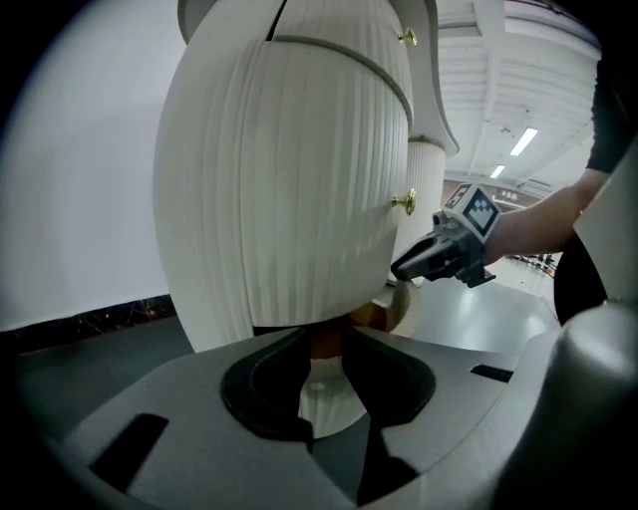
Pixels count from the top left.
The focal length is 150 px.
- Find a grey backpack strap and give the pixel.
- I can't spot any grey backpack strap.
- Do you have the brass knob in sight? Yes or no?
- Yes.
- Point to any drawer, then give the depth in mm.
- (x=290, y=198), 92 mm
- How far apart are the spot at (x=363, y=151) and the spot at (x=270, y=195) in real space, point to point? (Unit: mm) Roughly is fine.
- About 76 mm apart.
